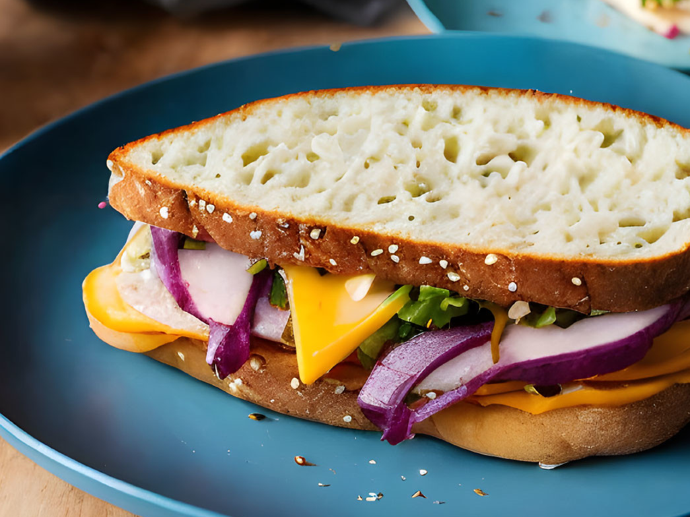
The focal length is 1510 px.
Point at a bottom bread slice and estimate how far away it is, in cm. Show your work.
Pixel: (453, 420)
Edge pixels: (151, 355), (669, 437)
Size in the image = sqrt((669 - 151)^2 + (437 - 355)^2) = 524 px
True size: about 11.3 cm
Distance from the camera = focal length * true size / size in the image = 1510 * 11.3 / 524 = 32.6 cm
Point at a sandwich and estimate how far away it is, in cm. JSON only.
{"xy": [445, 262], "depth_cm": 33.1}
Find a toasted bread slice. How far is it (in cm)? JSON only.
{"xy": [460, 192], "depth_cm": 34.9}
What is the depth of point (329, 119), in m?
0.39
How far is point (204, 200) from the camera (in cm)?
35.0
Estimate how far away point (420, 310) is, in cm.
33.5
